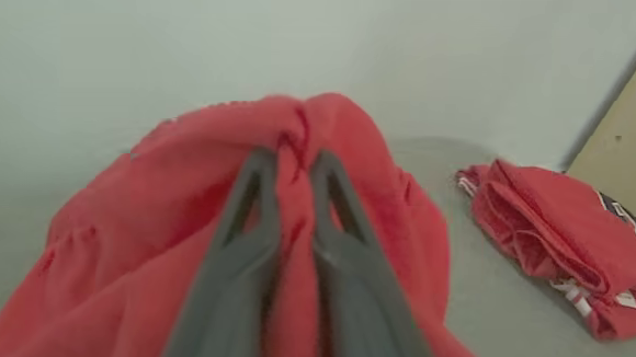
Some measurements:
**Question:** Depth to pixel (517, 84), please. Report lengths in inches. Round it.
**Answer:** About 34 inches from the camera.

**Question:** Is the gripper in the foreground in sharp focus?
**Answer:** No, the gripper in the foreground looks blurry.

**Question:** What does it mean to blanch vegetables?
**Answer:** Boil briefly, then cool quickly

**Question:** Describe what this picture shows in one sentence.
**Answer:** A grey gripper holds up a piece of red fabric, with another folded red fabric item lying on a pale surface to the right.

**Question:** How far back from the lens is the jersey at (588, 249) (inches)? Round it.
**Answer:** I'd say 16 inches.

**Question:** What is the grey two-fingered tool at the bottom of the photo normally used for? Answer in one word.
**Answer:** Gripping

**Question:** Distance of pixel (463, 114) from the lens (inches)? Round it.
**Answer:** Its depth is about 33 inches.

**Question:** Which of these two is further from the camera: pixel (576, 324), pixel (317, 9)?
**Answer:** My answer is pixel (317, 9).

